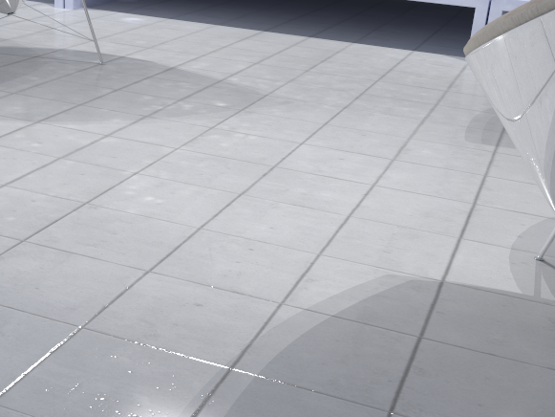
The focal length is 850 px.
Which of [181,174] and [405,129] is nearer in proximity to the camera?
[181,174]

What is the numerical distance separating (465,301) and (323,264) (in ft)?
0.96

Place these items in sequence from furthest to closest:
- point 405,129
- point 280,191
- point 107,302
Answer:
point 405,129 → point 280,191 → point 107,302

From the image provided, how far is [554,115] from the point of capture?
4.19 ft

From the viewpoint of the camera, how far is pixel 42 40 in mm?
3694

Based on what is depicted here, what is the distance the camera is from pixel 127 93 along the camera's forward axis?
294 centimetres

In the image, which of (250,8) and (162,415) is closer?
(162,415)

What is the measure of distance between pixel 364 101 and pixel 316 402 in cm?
194

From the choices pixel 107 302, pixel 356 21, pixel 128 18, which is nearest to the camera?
pixel 107 302

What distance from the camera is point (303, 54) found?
3848 millimetres

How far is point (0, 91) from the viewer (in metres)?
2.84

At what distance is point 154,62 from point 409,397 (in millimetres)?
2405

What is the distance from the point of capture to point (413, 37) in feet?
14.7

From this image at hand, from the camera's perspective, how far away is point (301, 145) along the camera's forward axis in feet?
8.27

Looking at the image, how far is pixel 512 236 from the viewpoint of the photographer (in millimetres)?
1986

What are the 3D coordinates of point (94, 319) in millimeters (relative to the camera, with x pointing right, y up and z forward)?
(-319, -194, 1457)

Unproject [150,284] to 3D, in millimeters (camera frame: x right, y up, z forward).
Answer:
(-242, -145, 1600)

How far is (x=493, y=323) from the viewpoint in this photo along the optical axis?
5.17 ft

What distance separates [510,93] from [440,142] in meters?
1.34

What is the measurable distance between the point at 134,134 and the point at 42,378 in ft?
4.30

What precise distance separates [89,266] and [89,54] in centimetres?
205

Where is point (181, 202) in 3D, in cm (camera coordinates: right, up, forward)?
(-23, 1, 201)
